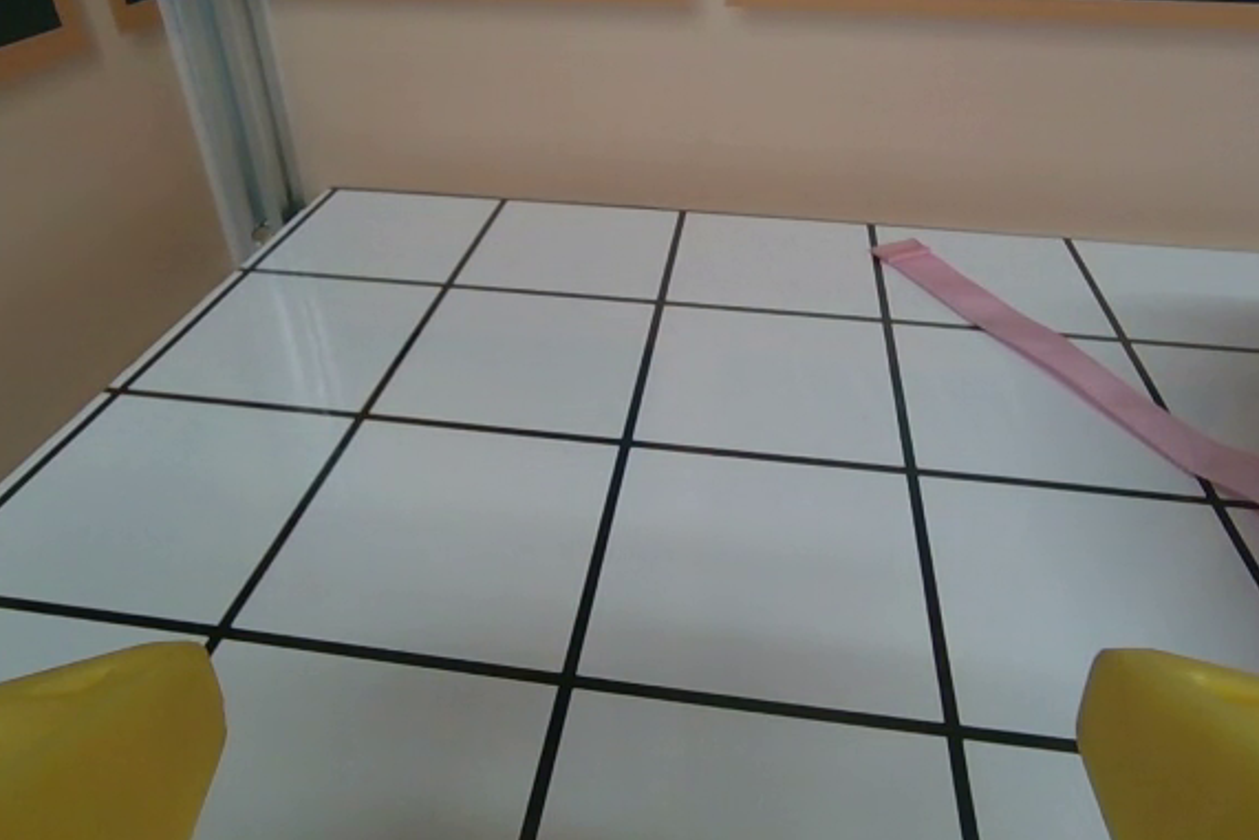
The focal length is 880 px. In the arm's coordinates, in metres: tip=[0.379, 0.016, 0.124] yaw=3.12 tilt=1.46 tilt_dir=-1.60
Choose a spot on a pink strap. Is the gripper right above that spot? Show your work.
Pink strap: pixel (1251, 477)
Where the gripper would land: below the image
Offset right in the image ~ 0.210 m
Offset up in the image ~ 0.173 m
Image right, in the arm's axes = (cos(yaw), sin(yaw)) = (cos(3.12), sin(3.12)) = (-1.000, 0.022)
Image up, in the arm's axes = (-sin(yaw), cos(yaw)) = (-0.022, -1.000)
Move = offset right * image right + offset up * image up = 0.210 * (-1.000, 0.022) + 0.173 * (-0.022, -1.000) = (-0.214, -0.168) m
Goal = tip + move = (0.379, 0.016) + (-0.214, -0.168) = (0.165, -0.152) m
Length of the move = sqrt((-0.214)**2 + (-0.168)**2) = 0.272 m
Lined up (within 0.02 m)? 0.272 >= 0.02, so no
